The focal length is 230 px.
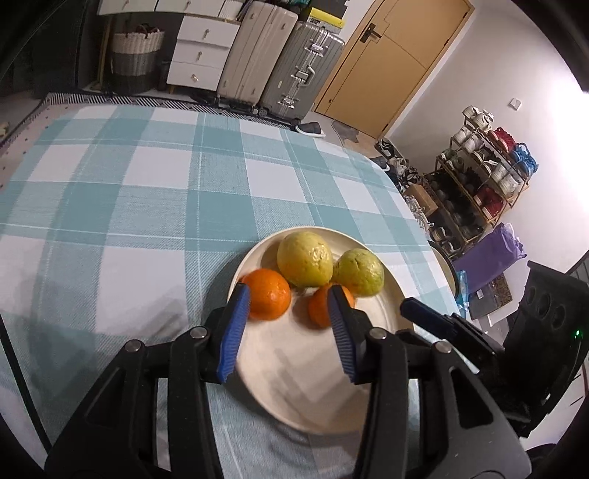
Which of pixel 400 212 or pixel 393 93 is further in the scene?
pixel 393 93

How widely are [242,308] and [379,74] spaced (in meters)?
2.72

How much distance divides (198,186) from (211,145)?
9.8cm

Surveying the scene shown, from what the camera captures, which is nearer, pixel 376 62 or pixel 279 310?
pixel 279 310

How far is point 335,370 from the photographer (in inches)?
7.69

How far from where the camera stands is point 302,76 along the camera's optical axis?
142.3 cm

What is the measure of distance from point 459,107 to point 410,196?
134.3 cm

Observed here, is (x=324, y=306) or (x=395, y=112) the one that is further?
(x=395, y=112)

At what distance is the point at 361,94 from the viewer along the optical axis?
212.4 cm

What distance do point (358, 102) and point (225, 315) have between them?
273.0 cm

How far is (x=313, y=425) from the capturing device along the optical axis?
143 mm

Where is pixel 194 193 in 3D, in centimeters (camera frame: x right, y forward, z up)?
(-11.6, 25.9, 4.6)

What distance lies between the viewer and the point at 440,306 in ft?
1.12

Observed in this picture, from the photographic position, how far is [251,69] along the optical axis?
1.38m

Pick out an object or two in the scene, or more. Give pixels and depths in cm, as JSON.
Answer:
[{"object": "teal-and-white checked tablecloth", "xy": [147, 192], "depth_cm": 22.9}, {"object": "cream plate", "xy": [295, 372], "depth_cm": 18.0}]

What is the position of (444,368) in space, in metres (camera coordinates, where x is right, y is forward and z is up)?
(0.052, 0.052, -0.046)

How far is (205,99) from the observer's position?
1488mm

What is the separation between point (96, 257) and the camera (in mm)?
160
